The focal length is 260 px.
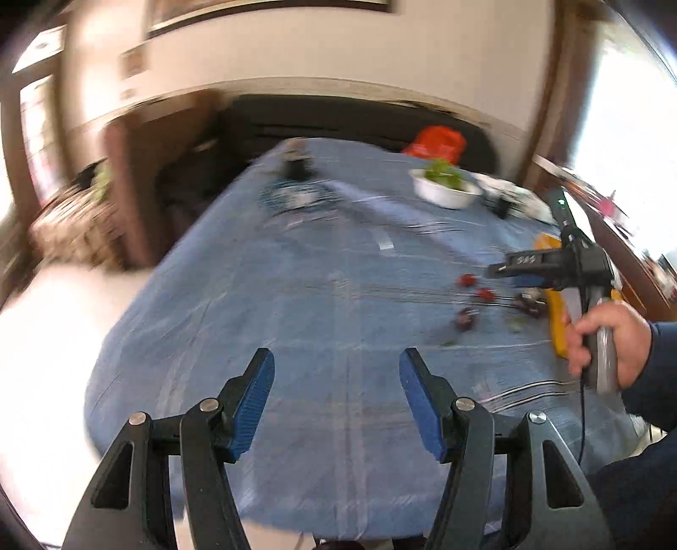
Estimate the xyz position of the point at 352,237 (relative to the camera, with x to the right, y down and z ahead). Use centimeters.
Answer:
(2.3, -7.3, 39.7)

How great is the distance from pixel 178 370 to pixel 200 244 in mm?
202

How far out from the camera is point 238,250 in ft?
1.13

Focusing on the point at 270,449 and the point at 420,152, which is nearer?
the point at 270,449

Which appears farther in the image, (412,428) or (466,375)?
(466,375)

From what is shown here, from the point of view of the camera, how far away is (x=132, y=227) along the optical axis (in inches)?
41.69

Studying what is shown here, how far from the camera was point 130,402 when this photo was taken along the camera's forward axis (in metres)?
0.17

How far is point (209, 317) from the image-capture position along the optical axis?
25.7cm

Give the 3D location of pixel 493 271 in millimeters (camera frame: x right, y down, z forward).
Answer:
(205, -17, 300)

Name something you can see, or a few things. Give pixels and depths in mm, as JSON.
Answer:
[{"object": "dates", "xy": [468, 280], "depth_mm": 341}]

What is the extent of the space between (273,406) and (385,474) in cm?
11.1

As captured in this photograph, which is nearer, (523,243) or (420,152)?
(523,243)

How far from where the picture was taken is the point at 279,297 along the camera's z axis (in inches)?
11.66

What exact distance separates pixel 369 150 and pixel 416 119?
95.3cm

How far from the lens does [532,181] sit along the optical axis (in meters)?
1.27

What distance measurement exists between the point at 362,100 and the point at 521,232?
4.500ft

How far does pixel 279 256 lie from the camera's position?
13.68 inches

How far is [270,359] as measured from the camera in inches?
4.46
